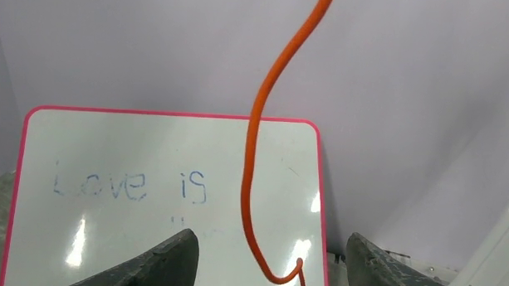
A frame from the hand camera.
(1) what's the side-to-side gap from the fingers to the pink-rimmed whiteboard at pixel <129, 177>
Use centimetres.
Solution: 21.2 cm to the left.
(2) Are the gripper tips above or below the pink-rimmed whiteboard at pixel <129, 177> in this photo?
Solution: Below.
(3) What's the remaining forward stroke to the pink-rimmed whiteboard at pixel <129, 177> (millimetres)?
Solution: 249 mm.
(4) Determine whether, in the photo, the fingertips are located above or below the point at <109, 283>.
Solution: Above.
